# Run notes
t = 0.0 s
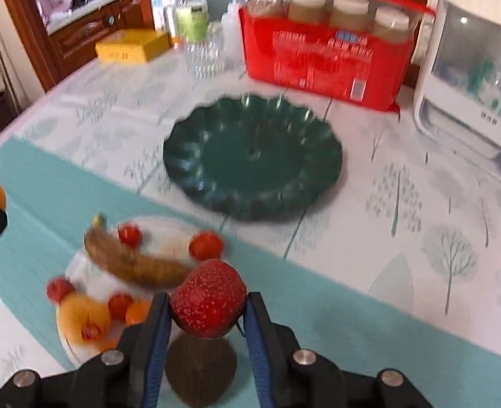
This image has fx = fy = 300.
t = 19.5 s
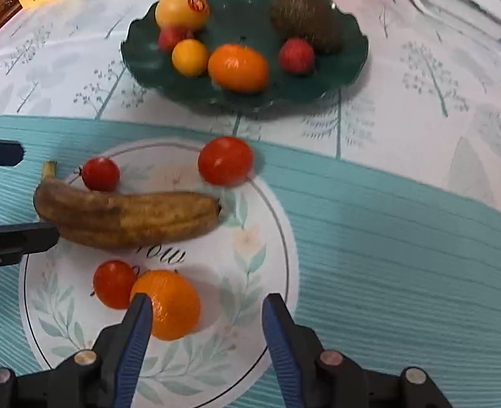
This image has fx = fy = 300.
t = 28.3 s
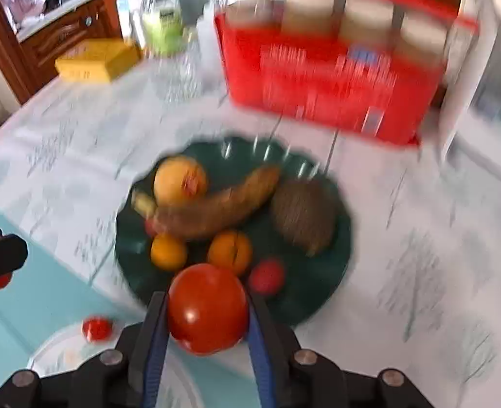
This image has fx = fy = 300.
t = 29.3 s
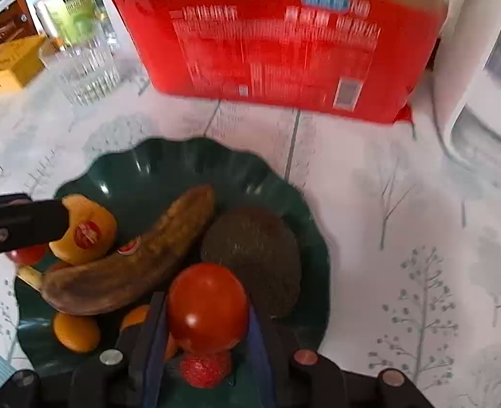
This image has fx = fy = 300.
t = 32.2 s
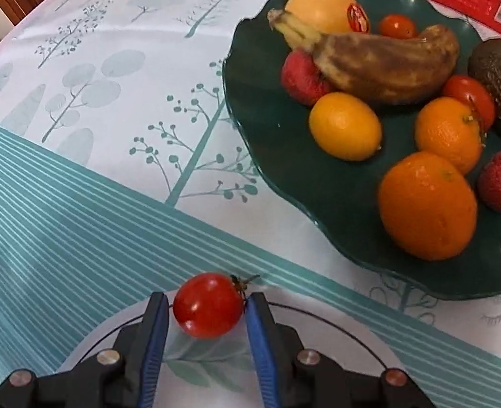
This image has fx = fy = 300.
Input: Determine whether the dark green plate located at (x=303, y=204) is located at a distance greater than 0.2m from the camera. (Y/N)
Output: N
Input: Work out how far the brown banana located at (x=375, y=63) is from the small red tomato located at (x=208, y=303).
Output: 0.126m
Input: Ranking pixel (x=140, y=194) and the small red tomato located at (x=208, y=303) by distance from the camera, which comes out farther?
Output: pixel (x=140, y=194)
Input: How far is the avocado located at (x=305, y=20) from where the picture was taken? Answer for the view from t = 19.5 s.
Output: 0.224m
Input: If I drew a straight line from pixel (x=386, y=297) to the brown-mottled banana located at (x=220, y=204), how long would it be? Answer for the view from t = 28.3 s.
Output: 0.192m
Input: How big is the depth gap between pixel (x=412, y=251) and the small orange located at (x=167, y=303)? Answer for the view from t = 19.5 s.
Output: 0.046m
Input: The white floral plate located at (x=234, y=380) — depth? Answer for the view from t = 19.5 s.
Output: 0.151m
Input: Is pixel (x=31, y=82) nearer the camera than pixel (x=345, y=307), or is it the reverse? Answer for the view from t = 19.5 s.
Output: pixel (x=345, y=307)
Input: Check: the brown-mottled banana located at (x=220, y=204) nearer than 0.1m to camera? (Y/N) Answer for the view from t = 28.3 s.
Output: N
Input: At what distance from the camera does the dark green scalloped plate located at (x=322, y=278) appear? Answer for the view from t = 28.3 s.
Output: 0.264m
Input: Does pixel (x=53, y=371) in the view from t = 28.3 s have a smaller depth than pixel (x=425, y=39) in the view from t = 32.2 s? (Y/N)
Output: N
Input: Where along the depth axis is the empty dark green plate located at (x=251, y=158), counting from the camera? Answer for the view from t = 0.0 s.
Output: 0.401m
